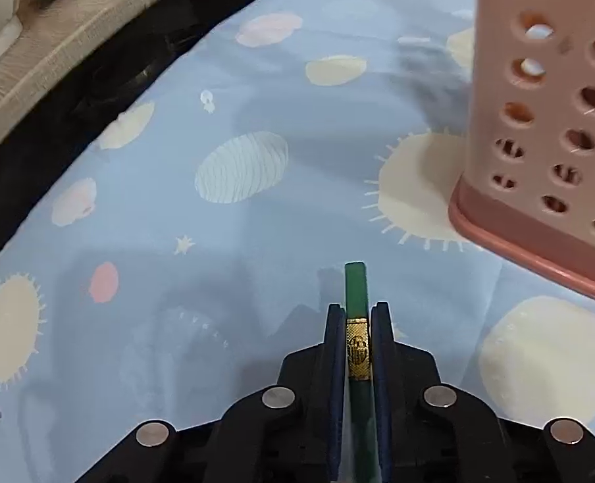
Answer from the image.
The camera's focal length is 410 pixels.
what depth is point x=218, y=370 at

14.4 cm

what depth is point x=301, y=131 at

19.7 cm

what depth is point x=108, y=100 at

40.2 cm

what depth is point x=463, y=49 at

20.7 cm

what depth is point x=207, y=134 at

21.4 cm

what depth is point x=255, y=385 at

13.7 cm

